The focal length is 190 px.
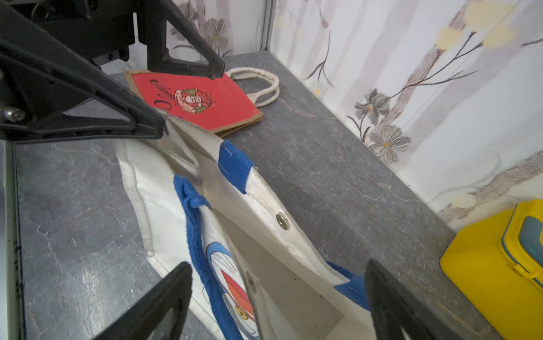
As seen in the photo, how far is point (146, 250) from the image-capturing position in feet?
0.99

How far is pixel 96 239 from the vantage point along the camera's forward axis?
0.31 m

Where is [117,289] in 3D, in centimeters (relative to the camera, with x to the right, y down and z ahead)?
(-23.4, 17.1, 28.2)

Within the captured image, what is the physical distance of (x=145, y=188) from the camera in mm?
190

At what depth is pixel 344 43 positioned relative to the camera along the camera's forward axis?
542 millimetres

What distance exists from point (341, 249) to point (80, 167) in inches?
20.93

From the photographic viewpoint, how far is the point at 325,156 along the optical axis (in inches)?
20.10

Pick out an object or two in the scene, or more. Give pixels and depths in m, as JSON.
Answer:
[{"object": "red bag", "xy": [205, 100], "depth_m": 0.509}, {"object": "closed yellow box", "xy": [499, 265], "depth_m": 0.309}]

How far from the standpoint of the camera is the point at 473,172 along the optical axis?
1.367 ft

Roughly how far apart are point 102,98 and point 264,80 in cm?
59.4

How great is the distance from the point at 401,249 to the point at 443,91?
0.33m

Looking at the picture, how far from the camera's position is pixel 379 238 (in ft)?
1.35

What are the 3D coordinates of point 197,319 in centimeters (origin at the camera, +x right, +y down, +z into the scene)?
(-11.5, 21.0, 28.0)

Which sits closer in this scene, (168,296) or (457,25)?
(168,296)

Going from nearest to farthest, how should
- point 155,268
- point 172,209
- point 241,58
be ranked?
point 172,209
point 155,268
point 241,58

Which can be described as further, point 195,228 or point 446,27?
point 446,27

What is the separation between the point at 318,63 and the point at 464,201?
0.53 meters

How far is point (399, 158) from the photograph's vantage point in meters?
0.53
